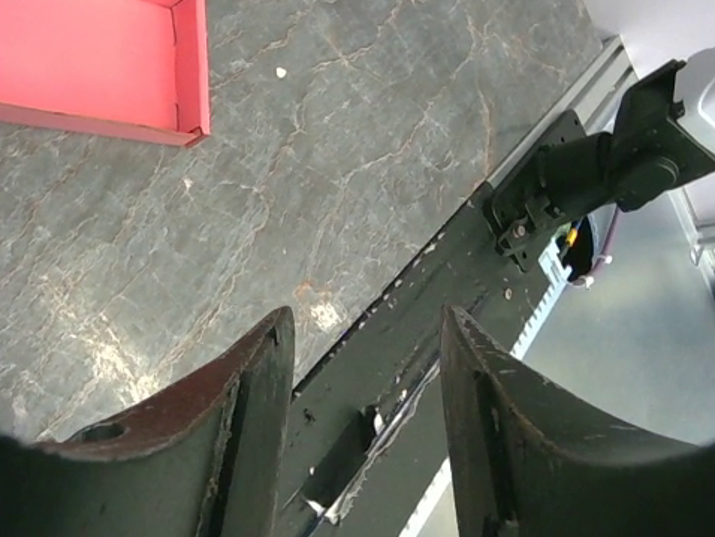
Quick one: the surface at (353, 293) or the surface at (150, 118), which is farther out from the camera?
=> surface at (353, 293)
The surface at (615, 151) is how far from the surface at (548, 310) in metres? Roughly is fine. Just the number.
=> 0.15
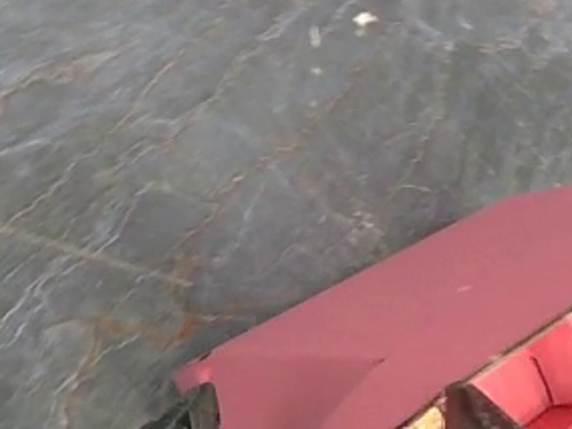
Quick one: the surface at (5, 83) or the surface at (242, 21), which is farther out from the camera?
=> surface at (242, 21)
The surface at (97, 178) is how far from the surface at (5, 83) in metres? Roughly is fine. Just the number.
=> 0.04
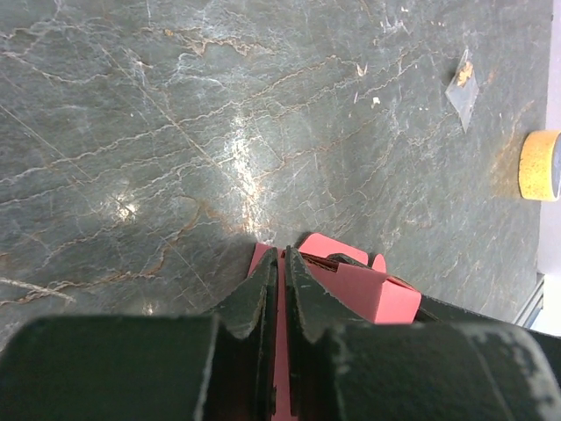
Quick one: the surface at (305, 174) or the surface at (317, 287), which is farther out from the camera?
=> surface at (305, 174)
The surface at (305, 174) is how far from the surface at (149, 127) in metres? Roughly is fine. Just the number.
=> 0.09
